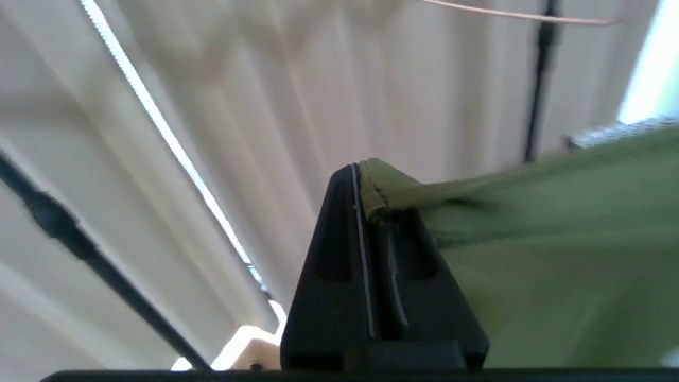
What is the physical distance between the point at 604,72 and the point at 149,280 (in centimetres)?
140.2

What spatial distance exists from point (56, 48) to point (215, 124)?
26.6 centimetres

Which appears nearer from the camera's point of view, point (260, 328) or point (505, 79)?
point (505, 79)

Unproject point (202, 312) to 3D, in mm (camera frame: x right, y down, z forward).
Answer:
(-373, 347, 970)

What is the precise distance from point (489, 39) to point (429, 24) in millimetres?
181

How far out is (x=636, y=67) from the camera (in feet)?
3.593

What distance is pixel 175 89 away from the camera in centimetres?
61.8

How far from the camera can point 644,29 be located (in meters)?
1.011

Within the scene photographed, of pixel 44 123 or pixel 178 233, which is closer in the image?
pixel 44 123

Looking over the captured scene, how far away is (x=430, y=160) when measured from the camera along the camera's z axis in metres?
0.957

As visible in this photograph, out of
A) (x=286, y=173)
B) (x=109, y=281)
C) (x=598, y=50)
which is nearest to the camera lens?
(x=109, y=281)

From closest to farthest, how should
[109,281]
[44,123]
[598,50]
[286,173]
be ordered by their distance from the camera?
[109,281] → [44,123] → [286,173] → [598,50]

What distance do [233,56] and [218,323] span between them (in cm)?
77.1

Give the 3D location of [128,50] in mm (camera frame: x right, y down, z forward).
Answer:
(-330, -221, 554)

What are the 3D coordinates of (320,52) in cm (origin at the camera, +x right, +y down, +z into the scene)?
(-2.9, -26.9, 68.7)

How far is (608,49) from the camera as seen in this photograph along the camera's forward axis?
1002mm

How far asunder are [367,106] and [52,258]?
0.748 m

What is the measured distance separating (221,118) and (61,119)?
26.6 cm

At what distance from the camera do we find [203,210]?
0.777 m

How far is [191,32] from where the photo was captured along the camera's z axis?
59.8cm

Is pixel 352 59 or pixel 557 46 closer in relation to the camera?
pixel 352 59

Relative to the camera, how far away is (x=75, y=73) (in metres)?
0.571

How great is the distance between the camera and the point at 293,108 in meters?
0.741
